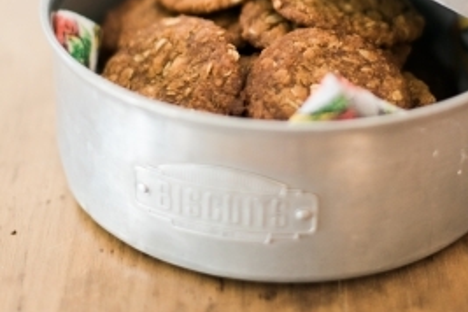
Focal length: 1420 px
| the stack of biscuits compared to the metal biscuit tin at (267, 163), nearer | the metal biscuit tin |
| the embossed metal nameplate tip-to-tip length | 7 cm |
